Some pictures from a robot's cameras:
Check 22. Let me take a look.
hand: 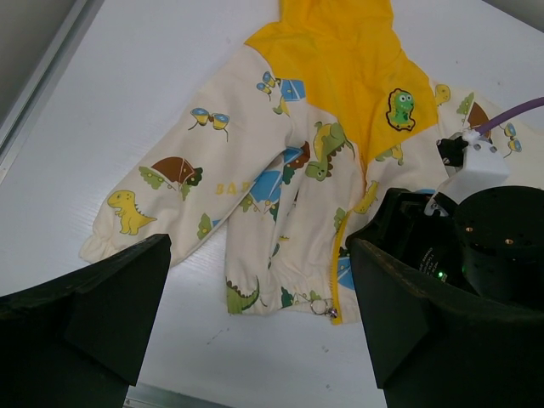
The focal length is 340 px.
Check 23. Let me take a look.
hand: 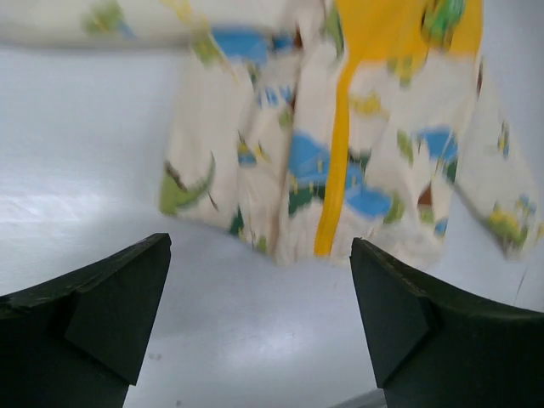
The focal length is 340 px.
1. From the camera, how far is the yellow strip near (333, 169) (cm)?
26.1 centimetres
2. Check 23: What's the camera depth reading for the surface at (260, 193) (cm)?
25.4 centimetres
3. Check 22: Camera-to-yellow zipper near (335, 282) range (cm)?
39.0 centimetres
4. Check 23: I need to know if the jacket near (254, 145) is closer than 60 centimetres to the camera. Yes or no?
yes
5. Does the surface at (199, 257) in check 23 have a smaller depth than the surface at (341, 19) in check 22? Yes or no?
yes
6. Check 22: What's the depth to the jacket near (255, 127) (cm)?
36.6 centimetres
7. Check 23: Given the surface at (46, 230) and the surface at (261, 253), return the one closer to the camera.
the surface at (46, 230)
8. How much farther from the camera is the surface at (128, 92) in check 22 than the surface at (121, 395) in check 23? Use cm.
27.8 centimetres
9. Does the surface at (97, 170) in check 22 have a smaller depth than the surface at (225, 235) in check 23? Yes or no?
no
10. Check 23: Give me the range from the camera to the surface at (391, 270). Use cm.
10.1 centimetres
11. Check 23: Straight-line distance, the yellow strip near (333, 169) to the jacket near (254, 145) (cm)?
6.4 centimetres
